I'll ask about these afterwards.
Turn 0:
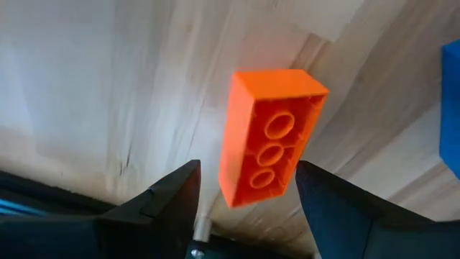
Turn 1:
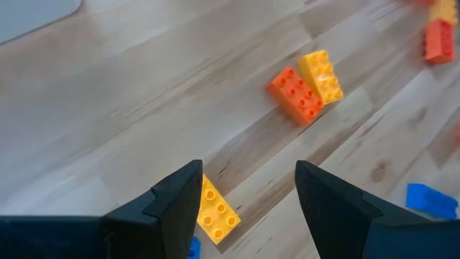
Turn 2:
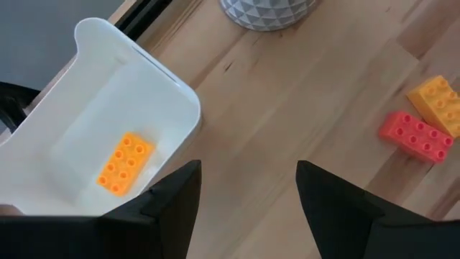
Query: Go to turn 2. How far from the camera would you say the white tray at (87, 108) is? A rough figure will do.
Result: ~0.27 m
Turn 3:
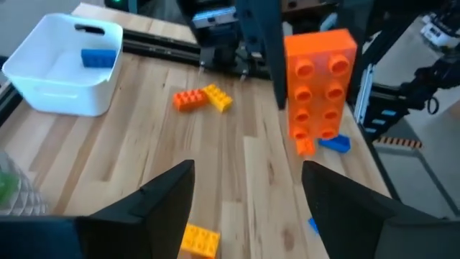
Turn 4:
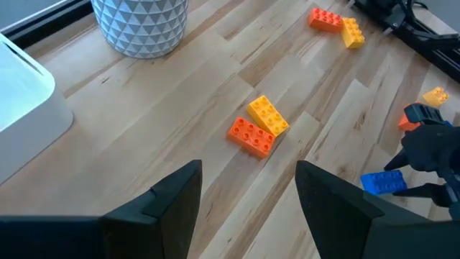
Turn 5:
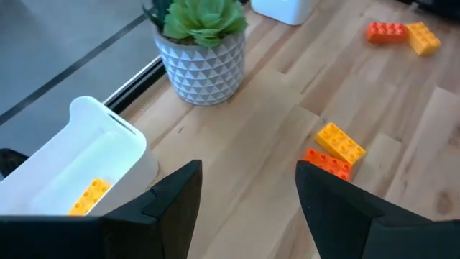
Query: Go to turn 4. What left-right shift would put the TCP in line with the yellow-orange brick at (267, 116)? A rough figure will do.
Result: 0.04 m right
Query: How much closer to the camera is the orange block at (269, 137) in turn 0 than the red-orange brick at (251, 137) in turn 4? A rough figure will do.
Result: 0.25 m
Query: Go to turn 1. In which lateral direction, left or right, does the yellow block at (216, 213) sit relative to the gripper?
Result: Left
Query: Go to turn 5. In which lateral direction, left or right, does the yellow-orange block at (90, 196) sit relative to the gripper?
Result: Left
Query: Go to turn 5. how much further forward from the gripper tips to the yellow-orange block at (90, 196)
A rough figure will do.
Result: ~0.16 m
